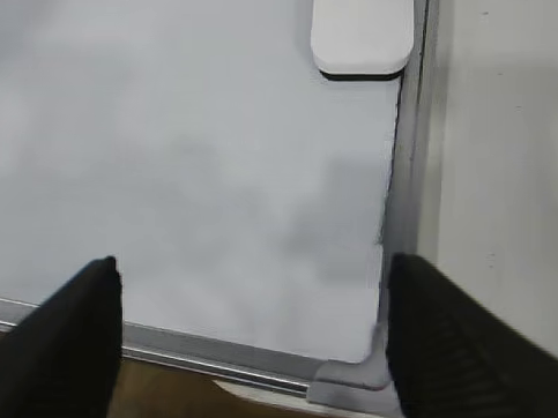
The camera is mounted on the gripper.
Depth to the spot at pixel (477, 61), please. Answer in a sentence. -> The z-distance from the camera to the spot at pixel (477, 61) is 37.2 centimeters.
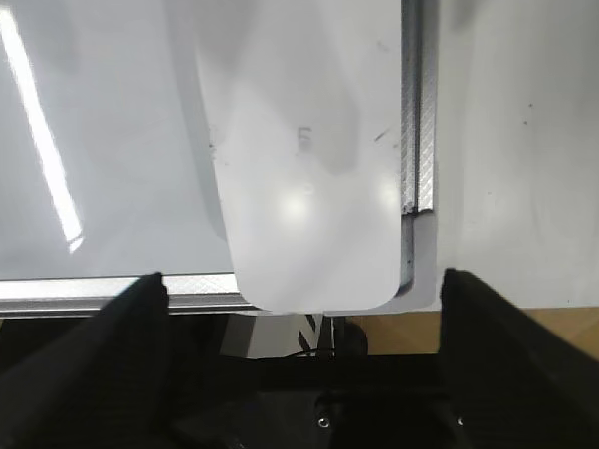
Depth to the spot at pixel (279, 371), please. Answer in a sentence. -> The z-distance from the camera to the spot at pixel (279, 371) is 28.0 centimeters.
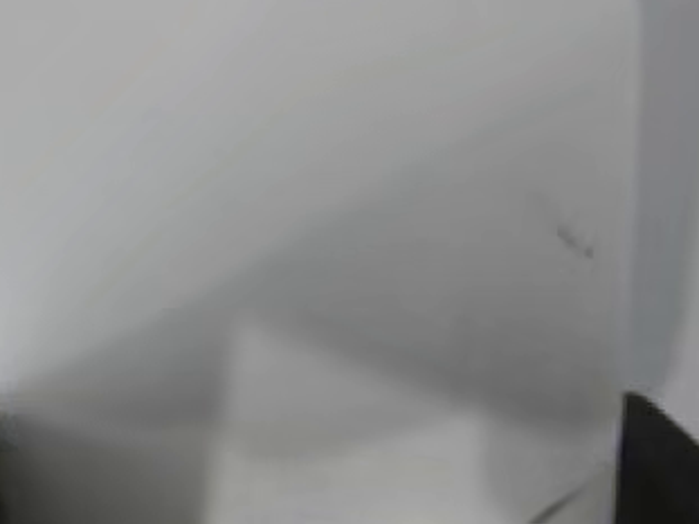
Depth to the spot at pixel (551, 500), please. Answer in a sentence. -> The z-distance from the camera to the spot at pixel (551, 500) is 10.6 centimeters.
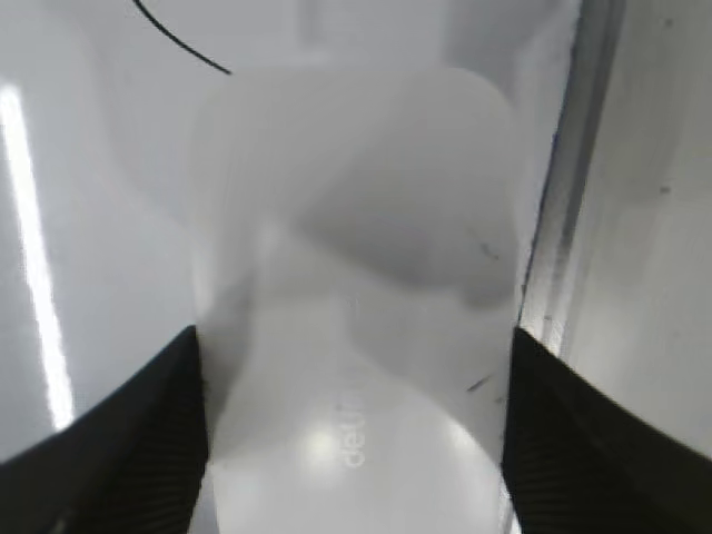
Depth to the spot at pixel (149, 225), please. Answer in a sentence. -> The z-distance from the camera to the spot at pixel (149, 225) is 21.7 centimeters.
